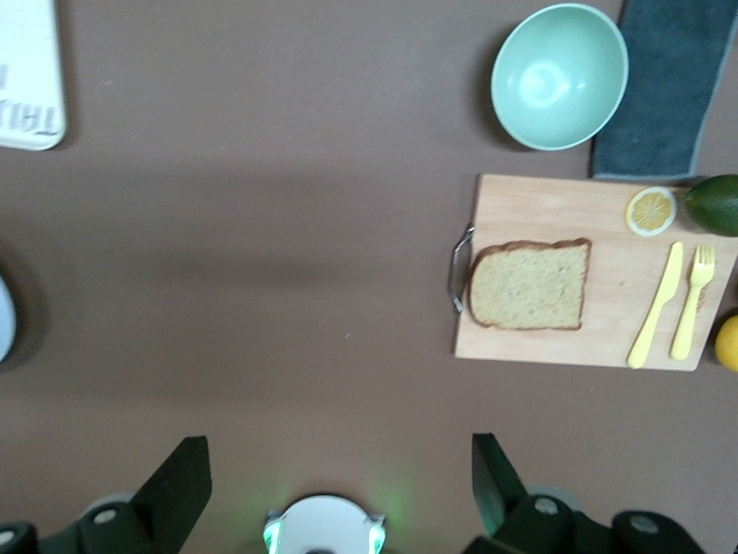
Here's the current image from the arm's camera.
- From this vantage point, how far off is the green bowl at <559, 74>?
- 47 cm
- is the surface at <601, 102> nearer to camera compared to the bread slice at <531, 285>
True or false?
- true
- Tell me if the surface at <339, 128> is nearer to the camera than 100 cm. True or false?
- true
- what is distance of the cutting board at <599, 334> to the camera
- 58 cm
- I want to know how far the surface at <710, 324> is from the camera.
- 58 cm
- Roughly how far is the surface at <710, 324> from the bread slice at <531, 285> in the actual scene?
- 25 cm
- Q: distance between the green bowl at <559, 74> and the cutting board at <599, 334>?
- 32 cm
- Need depth of the surface at <550, 450> from the camera.
- 65 cm
